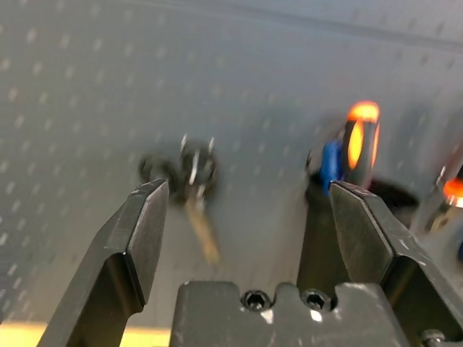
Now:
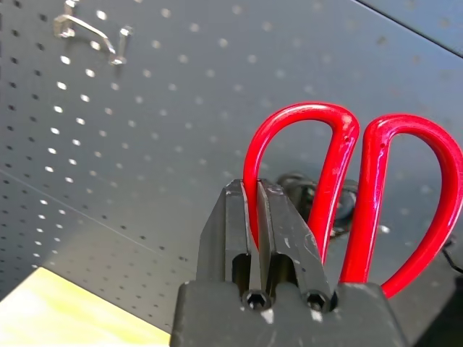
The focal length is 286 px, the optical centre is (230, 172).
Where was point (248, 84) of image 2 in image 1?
[77, 94]
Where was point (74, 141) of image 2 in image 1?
out of view
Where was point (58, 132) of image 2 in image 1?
out of view
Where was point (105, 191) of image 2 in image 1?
[17, 232]
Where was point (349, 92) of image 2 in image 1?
[160, 68]
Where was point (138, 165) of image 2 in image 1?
[30, 199]
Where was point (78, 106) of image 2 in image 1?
out of view
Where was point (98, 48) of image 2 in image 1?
out of view
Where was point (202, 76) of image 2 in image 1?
[36, 101]
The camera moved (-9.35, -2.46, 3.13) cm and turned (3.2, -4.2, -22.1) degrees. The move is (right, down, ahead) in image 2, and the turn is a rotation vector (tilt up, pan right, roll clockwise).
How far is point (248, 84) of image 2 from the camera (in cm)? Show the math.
In image 1: (77, 94)
Lens distortion: small
Without the rotation = (77, 94) rotated by (-3.2, 4.2, 22.1) degrees = (140, 68)
Disparity in x = 140 − 248 = -108 px
Pixels from centre = 140 − 230 = -90 px
Depth = (focal length × move right − pixels from centre × move ahead) / disparity = (286 × (-9.35) − (-90) × 3.13) / (-108) = (-2674.1 − (-281.7)) / (-108) = -2392.4 / (-108) = 22.2 cm
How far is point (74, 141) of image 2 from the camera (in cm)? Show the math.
In image 1: out of view, so can't triangulate
Estimated depth ≈ 27.7 cm
